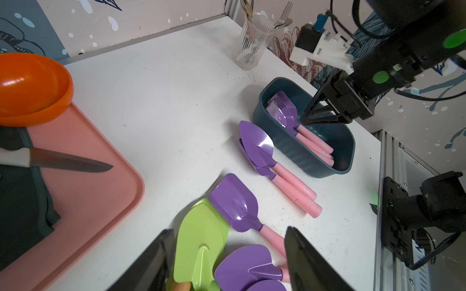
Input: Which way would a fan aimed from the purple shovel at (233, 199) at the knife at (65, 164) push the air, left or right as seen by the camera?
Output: Left.
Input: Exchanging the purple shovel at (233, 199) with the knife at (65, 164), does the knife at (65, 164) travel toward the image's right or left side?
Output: Right.
